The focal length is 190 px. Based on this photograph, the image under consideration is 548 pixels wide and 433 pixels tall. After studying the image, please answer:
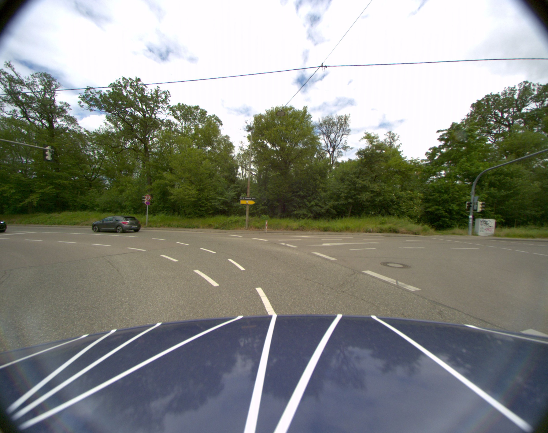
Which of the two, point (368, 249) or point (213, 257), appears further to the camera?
point (368, 249)

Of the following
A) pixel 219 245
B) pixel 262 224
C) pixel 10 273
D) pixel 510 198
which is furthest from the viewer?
pixel 510 198

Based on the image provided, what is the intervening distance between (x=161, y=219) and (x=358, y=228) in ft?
67.2

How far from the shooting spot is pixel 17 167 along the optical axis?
25.0 m

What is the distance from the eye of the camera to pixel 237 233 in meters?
16.6

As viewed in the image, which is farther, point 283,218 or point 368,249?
point 283,218

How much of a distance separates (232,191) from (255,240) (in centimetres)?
1231

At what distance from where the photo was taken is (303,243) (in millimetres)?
11724

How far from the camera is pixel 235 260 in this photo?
7.30 meters

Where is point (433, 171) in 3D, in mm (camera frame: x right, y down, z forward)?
(19733, -5932, 24035)

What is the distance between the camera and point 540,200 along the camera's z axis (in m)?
22.5

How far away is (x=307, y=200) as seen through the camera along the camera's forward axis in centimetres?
2281

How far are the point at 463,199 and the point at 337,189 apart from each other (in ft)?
41.6

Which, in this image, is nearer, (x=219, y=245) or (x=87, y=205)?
(x=219, y=245)

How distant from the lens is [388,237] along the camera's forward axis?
16.2 meters

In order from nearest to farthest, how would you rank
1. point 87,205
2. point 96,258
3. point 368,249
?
point 96,258
point 368,249
point 87,205

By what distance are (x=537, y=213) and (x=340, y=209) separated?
19657 millimetres

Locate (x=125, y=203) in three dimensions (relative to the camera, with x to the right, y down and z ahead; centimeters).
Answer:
(-2133, -221, 2744)

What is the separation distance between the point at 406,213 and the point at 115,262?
24006 mm

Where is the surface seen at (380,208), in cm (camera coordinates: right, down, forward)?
(1160, -113, 2114)

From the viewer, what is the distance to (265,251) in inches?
368

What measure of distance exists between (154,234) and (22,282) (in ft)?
37.9

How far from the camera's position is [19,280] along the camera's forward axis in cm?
522
